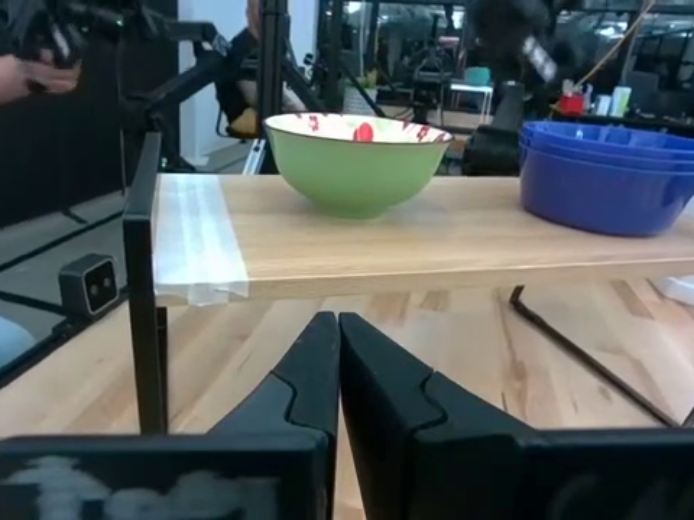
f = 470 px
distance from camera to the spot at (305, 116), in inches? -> 13.3 in or so.
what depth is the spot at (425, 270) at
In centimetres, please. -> 24.2 cm from the camera.
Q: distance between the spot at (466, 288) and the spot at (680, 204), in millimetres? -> About 174 mm apart.
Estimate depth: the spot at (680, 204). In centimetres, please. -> The spot at (680, 204) sits about 32.1 cm away.
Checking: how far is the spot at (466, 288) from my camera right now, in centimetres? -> Maybe 25.3 cm.
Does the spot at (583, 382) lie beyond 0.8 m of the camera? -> Nope
